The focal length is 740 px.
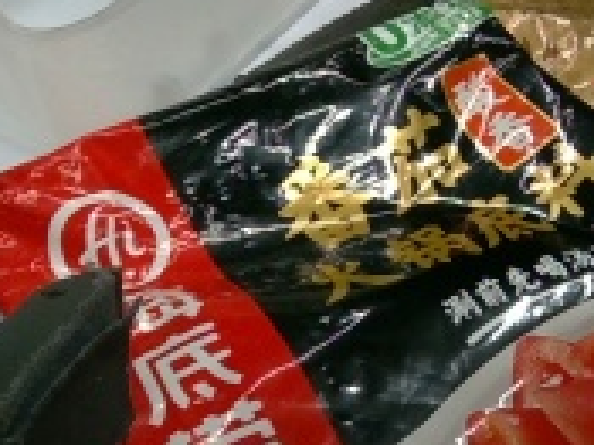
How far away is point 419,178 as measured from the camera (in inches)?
6.91

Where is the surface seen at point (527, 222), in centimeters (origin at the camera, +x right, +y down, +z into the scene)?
(5.2, 0.0, 16.4)

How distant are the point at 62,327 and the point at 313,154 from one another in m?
0.10

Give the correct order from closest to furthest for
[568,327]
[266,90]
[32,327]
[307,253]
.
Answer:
[32,327], [568,327], [307,253], [266,90]

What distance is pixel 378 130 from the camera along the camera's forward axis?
0.581ft

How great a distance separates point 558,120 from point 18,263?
0.13 m

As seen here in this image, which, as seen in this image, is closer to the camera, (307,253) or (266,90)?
(307,253)

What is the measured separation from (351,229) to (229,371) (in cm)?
5.2

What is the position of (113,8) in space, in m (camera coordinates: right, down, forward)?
(-0.044, -0.051, 0.183)

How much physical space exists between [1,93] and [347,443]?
0.462ft

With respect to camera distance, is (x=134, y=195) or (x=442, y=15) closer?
(x=134, y=195)

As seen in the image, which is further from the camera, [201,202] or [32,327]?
[201,202]

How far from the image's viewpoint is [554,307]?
0.14 meters

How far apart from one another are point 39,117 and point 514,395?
14.4 centimetres

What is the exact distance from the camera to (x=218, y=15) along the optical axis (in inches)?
8.70

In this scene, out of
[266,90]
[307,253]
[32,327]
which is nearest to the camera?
[32,327]

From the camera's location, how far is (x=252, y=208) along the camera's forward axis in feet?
0.56

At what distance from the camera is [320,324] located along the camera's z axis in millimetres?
137

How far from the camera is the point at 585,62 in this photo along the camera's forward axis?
0.642 feet

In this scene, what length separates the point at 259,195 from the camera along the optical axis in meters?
0.17

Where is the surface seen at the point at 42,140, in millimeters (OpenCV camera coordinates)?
(-72, -23, 213)

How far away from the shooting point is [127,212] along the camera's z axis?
0.551 feet
